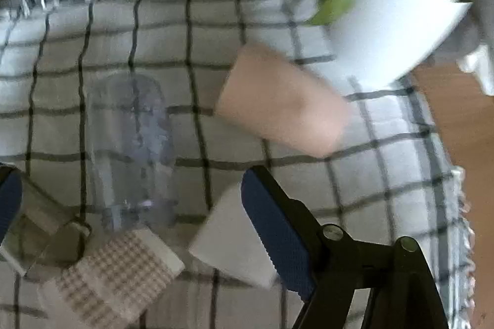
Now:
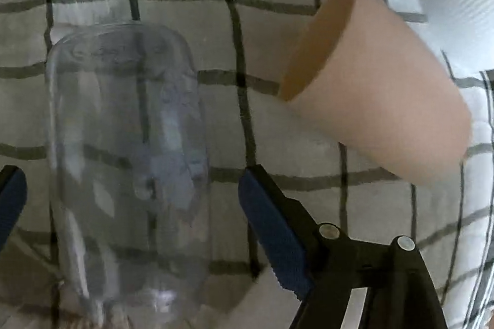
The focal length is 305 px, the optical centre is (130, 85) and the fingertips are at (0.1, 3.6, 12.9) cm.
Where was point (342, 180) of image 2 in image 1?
[267, 163]
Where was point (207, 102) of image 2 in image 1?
[175, 123]
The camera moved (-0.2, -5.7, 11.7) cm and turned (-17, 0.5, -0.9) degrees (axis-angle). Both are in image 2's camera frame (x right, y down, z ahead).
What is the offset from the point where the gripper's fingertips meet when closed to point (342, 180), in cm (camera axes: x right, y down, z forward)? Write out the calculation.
In image 1: (267, 163)
Lens distortion: too large to triangulate
Estimated depth: about 13.5 cm
Right of the camera: about 12.0 cm
Down from the camera: about 5.4 cm
Offset = (right, down, depth) - fingertips = (12.0, 5.4, 13.5) - (0.1, 3.6, 12.9) = (11.9, 1.8, 0.6) cm
Between the fingers? no
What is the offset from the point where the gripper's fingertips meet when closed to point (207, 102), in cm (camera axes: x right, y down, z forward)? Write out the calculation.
In image 1: (175, 123)
Lens distortion: small
Without the rotation = (175, 123) rotated by (17, -0.5, 0.9) degrees = (173, 32)
Parallax in y = 32 - 102 = -70 px
Pixels from centre = 32 - 85 = -53 px
Depth = (focal length * move down - pixels from centre * move ahead) / parallax = (305 * (-5.7) - (-53) * 11.7) / (-70) = (-1738.5 - (-620.1)) / (-70) = -1118.4 / (-70) = 16.0 cm
Right of the camera: about 4.2 cm
Down from the camera: about 1.0 cm
Offset = (right, down, depth) - fingertips = (4.2, 1.0, 16.0) - (0.1, 3.6, 12.9) = (4.1, -2.6, 3.1) cm
Between the fingers? no
